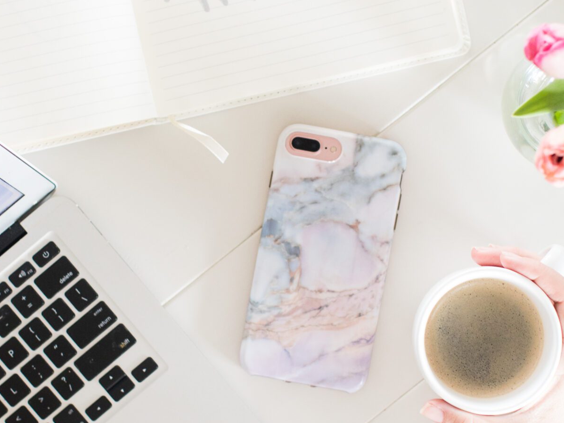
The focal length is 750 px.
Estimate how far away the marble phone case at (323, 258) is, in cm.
59.6
